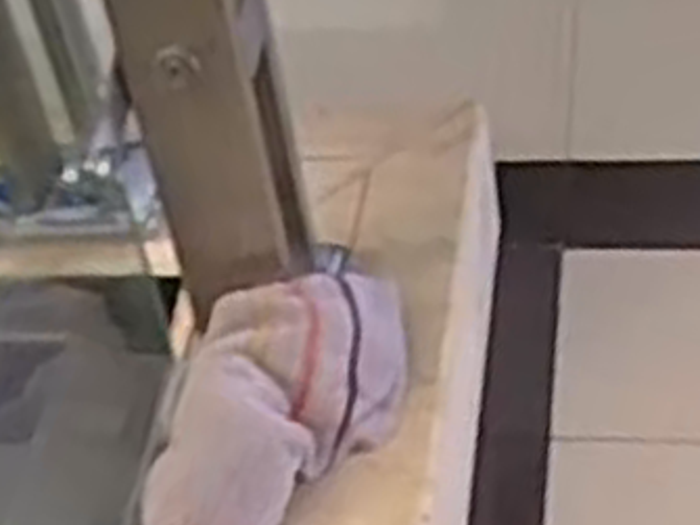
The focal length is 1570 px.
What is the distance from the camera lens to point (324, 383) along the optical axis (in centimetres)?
84.7

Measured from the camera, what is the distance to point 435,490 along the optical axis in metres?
0.83

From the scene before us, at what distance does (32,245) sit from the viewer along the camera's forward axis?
1.02m

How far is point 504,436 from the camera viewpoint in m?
1.01

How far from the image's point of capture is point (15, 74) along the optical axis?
97.7cm

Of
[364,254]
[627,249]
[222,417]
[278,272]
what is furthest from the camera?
[627,249]

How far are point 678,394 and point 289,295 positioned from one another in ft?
1.01

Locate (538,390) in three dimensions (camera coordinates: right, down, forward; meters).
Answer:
(0.123, 0.084, 1.024)

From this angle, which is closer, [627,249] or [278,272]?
[278,272]

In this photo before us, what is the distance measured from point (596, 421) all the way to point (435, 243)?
15.9 cm

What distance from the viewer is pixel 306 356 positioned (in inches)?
33.17

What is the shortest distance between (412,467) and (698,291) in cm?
34.6

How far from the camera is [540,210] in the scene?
1.15 meters

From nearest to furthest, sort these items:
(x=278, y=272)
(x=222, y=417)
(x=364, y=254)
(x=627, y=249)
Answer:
(x=222, y=417) → (x=278, y=272) → (x=364, y=254) → (x=627, y=249)

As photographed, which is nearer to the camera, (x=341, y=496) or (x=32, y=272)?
(x=341, y=496)

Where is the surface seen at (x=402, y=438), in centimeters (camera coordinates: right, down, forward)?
(2.8, 9.6, 85.6)

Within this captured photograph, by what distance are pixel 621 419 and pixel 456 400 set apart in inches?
6.61

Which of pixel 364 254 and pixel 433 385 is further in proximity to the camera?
pixel 364 254

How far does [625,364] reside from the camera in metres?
1.04

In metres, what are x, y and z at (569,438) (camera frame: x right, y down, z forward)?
(0.142, 0.114, 1.010)

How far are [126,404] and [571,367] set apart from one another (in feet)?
1.11

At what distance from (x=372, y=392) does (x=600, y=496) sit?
8.64 inches

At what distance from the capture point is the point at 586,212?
3.767 ft
